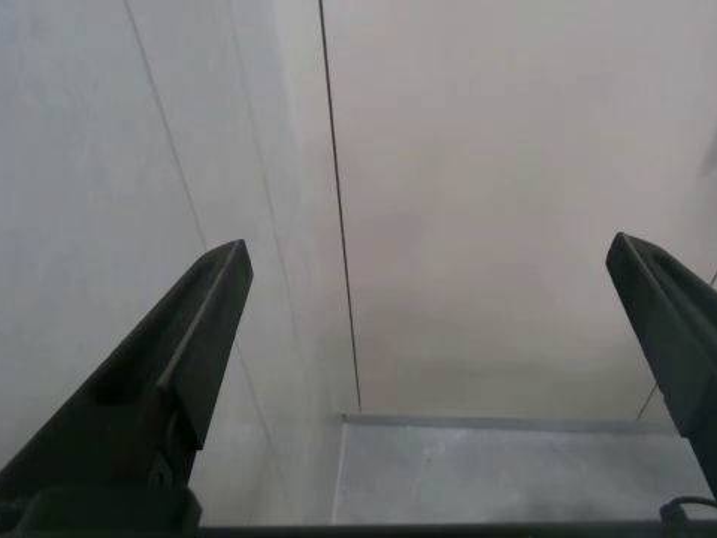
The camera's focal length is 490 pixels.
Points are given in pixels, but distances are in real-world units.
Euclidean pixel x=614, y=96–pixel x=308, y=271	32.1 centimetres
pixel x=308, y=271 distance from lens	50.4 centimetres
depth at pixel x=44, y=289	14.9 centimetres
pixel x=537, y=157 depth estimate	42.7 centimetres
pixel x=377, y=42 camera range	37.5 centimetres
